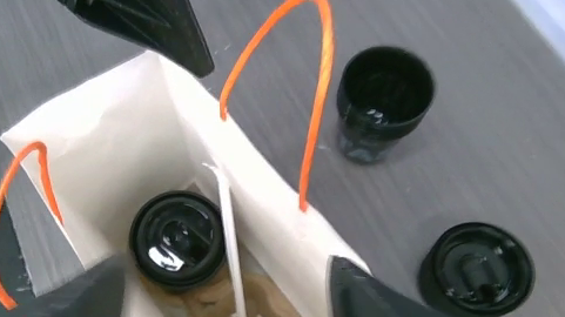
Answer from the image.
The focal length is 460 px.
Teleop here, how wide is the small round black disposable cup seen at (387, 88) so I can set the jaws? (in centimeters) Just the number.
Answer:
8.7
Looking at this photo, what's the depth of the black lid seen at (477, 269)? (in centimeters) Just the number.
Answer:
43.7
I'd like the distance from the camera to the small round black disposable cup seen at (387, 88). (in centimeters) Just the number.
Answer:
49.1
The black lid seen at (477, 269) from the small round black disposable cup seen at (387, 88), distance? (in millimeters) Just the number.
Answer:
206
